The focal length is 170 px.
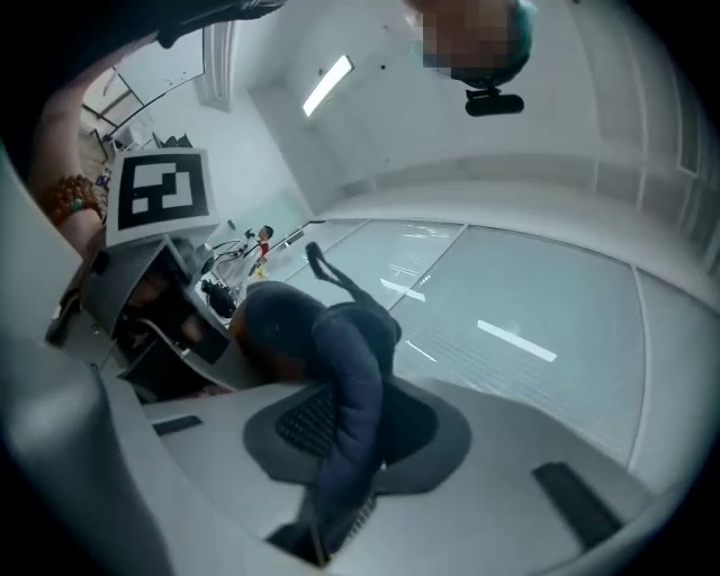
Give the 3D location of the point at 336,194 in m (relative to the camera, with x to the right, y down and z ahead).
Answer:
(-0.461, -2.028, 3.418)

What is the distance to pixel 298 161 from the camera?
2.705 meters

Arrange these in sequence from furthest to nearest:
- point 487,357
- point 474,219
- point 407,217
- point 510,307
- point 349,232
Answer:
1. point 349,232
2. point 407,217
3. point 474,219
4. point 510,307
5. point 487,357

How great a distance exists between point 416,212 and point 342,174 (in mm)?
2395

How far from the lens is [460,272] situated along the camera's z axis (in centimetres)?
78.5

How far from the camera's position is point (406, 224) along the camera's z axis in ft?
4.683

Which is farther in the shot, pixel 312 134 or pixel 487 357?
pixel 312 134

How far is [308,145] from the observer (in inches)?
103.93

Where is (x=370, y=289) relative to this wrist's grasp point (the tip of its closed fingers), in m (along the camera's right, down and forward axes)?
(0.078, -0.038, 0.853)

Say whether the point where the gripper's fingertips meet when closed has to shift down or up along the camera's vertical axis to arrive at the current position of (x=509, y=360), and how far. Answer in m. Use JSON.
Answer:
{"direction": "down", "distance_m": 0.188}

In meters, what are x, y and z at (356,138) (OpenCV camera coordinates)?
(-0.033, -2.400, 2.238)

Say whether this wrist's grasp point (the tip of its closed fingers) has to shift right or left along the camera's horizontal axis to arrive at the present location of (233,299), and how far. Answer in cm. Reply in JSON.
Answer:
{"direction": "left", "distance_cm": 72.4}

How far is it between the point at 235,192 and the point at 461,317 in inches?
140.86

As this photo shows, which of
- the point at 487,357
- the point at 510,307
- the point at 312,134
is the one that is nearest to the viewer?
the point at 487,357

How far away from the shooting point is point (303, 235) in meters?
2.594

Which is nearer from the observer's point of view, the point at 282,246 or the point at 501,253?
the point at 501,253

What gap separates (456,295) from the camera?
0.704 meters

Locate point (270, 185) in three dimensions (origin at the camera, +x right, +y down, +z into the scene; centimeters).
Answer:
(-161.4, -188.4, 265.8)

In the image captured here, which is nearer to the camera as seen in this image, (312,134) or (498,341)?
(498,341)

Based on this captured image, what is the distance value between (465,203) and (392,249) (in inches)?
33.66

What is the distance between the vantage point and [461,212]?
1.190 m

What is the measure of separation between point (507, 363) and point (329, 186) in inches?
151.76

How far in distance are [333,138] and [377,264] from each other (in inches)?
115.27

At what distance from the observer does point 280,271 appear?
176.6cm

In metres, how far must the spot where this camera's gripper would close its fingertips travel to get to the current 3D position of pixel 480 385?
0.558

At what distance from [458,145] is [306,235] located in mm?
2344

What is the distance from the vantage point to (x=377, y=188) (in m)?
2.750
